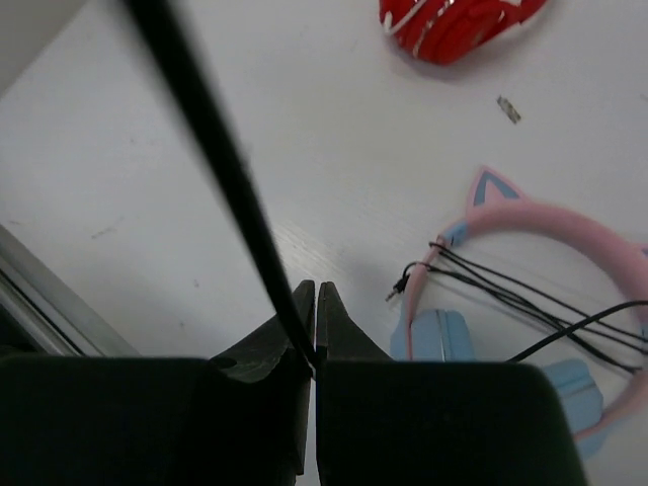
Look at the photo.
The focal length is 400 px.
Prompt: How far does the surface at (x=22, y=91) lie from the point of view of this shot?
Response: approx. 19.6 inches

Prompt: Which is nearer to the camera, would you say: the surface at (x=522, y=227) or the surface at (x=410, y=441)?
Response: the surface at (x=410, y=441)

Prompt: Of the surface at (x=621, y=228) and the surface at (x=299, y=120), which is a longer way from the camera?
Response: the surface at (x=299, y=120)

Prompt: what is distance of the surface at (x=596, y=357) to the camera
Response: approx. 11.5 inches

